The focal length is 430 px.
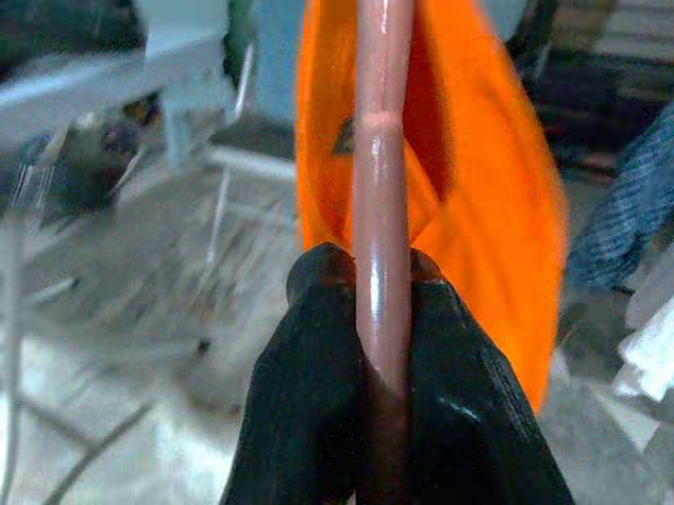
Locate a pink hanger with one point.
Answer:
(381,158)

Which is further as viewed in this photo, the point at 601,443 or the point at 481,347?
the point at 601,443

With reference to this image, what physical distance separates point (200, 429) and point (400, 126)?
95.5cm

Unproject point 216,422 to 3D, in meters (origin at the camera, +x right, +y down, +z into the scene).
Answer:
(-0.256, 0.375, 0.908)

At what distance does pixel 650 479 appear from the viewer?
84.9 centimetres

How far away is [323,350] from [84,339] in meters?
1.202

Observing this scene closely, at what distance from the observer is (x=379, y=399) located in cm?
6.4

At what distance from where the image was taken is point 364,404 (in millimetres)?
64

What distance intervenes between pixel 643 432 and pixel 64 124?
1.186 m

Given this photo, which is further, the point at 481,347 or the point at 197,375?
the point at 197,375

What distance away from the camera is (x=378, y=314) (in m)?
0.065

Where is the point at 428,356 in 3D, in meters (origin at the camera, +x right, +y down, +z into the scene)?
(0.013, 0.016, 0.062)

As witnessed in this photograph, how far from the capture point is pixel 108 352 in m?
1.032

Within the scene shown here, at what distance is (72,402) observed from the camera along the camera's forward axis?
0.933m

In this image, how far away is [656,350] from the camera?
0.707m

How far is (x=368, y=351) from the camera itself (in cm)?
6.5

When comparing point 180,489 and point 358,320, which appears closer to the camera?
point 358,320

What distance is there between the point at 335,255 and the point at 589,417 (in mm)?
1082
